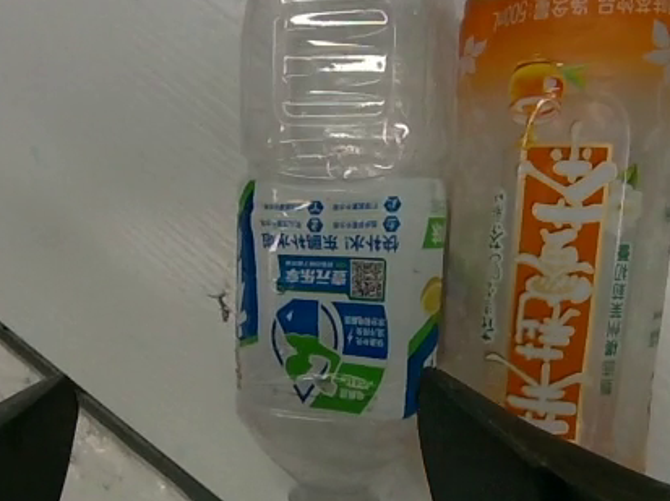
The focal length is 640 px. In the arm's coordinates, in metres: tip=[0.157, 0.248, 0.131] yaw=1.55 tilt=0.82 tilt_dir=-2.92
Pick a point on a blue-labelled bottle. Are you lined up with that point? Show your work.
Blue-labelled bottle: at (338, 235)
Spot straight below the gripper: (288, 356)
Offset right in the image: about 0.015 m
Offset up in the image: about 0.035 m
Image right, in the arm's axes = (cos(yaw), sin(yaw)) = (cos(1.55), sin(1.55)) = (0.021, 1.000)
Image up, in the arm's axes = (-sin(yaw), cos(yaw)) = (-1.000, 0.021)
Move = offset right * image right + offset up * image up = 0.015 * (0.021, 1.000) + 0.035 * (-1.000, 0.021) = (-0.035, 0.016) m
Target = tip + move = (0.157, 0.248) + (-0.035, 0.016) = (0.122, 0.264) m
Distance to move = sqrt((-0.035)^2 + 0.016^2) = 0.038 m
Lined up (within 0.02 m)? 0.038 >= 0.02, so no
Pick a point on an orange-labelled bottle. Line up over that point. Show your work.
Orange-labelled bottle: at (573, 187)
Spot straight below the gripper: (288, 356)
Offset right in the image: about 0.077 m
Offset up in the image: about 0.047 m
Image right, in the arm's axes = (cos(yaw), sin(yaw)) = (cos(1.55), sin(1.55)) = (0.021, 1.000)
Image up, in the arm's axes = (-sin(yaw), cos(yaw)) = (-1.000, 0.021)
Move = offset right * image right + offset up * image up = 0.077 * (0.021, 1.000) + 0.047 * (-1.000, 0.021) = (-0.045, 0.078) m
Target = tip + move = (0.157, 0.248) + (-0.045, 0.078) = (0.112, 0.326) m
Distance to move = sqrt((-0.045)^2 + 0.078^2) = 0.090 m
Lined up before moving (within 0.02 m)? 0.090 >= 0.02, so no
